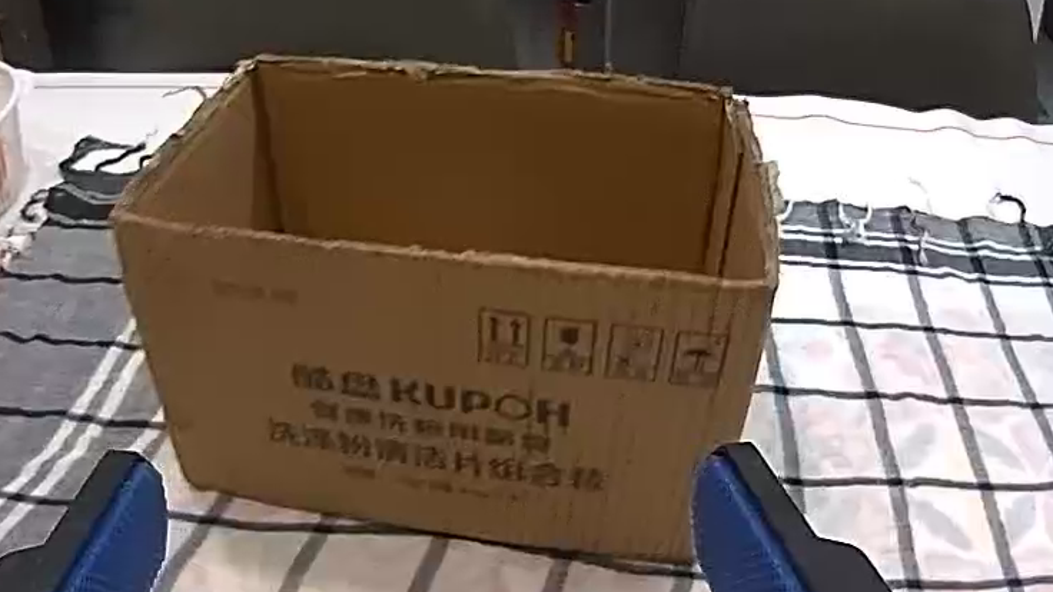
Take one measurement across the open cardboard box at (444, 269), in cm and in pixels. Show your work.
Actual span ≈ 20.5 cm
Opposite edges: (414, 529), (468, 66)
Span in the image = √((468 - 414)² + (529 - 66)²) = 466 px
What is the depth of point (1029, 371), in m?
0.414
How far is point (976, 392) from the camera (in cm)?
40.6
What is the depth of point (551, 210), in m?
0.423
